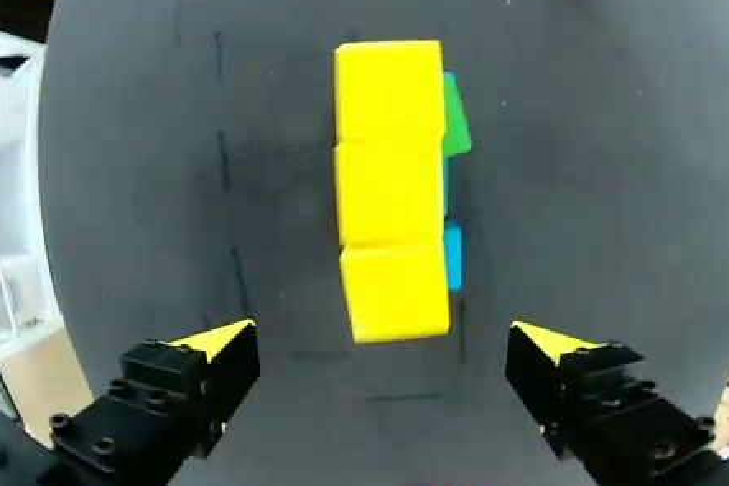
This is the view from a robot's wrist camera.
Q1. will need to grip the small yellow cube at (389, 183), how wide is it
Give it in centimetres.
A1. Roughly 3.0 centimetres.

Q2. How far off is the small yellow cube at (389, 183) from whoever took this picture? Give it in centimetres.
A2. Roughly 9.9 centimetres.

